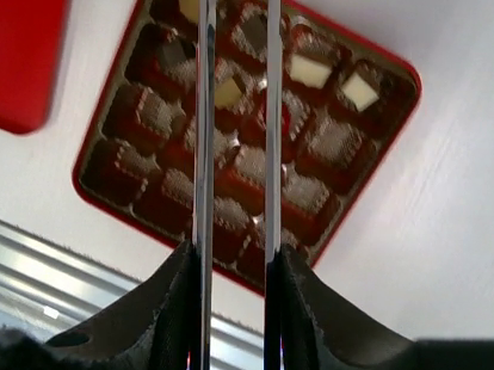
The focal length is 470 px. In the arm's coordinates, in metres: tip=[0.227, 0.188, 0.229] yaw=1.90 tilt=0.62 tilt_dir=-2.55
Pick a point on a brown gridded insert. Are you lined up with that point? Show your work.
Brown gridded insert: pixel (136, 159)
Spot straight below the gripper: (293, 145)
Error right in the image ≈ -0.121 m
Error up in the image ≈ -0.015 m
Image right, in the arm's axes = (cos(yaw), sin(yaw)) = (cos(1.90), sin(1.90)) = (-0.323, 0.946)
Image up, in the arm's axes = (-sin(yaw), cos(yaw)) = (-0.946, -0.323)
Move = error right × image right + error up × image up = -0.121 × (-0.323, 0.946) + (-0.015) × (-0.946, -0.323) = (0.053, -0.110) m
New position = tip + move = (0.227, 0.188) + (0.053, -0.110) = (0.280, 0.078) m
Length of the move = √(0.053² + (-0.110)²) = 0.122 m
Lined up (within 0.02 m)? 0.122 ≥ 0.02, so no
